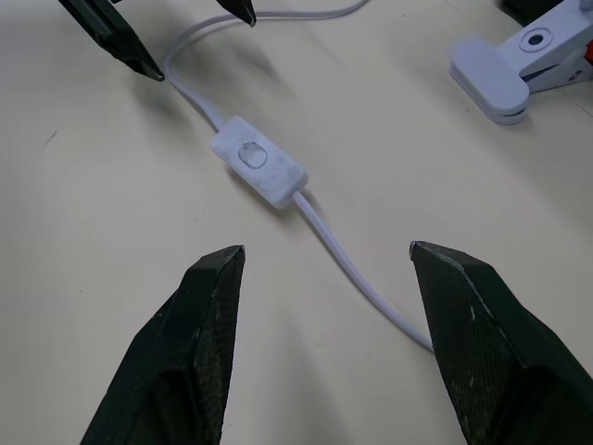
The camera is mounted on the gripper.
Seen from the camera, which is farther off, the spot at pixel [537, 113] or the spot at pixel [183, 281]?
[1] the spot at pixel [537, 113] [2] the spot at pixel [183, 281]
1

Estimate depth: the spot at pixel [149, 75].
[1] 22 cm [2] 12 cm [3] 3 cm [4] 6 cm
1

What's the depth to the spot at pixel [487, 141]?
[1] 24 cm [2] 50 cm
1

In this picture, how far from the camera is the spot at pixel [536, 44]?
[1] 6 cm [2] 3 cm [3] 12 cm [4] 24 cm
4

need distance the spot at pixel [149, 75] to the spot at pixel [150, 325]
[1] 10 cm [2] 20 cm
2

